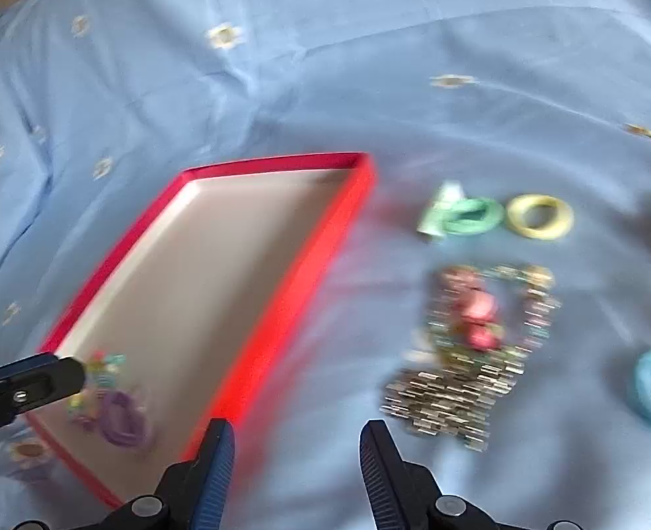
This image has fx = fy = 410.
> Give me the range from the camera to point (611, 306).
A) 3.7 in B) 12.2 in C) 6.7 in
C) 6.7 in
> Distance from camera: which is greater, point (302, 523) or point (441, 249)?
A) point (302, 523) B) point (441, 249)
B) point (441, 249)
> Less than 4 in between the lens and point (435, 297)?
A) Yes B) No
B) No
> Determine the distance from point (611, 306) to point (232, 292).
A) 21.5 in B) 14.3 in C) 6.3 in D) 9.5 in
D) 9.5 in
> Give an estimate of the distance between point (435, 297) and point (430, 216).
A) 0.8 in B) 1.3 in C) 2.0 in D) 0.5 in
C) 2.0 in
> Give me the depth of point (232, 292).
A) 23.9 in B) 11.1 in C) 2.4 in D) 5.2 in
B) 11.1 in
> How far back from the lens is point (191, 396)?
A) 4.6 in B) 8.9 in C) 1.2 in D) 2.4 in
B) 8.9 in
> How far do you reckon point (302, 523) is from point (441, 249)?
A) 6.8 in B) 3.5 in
A) 6.8 in
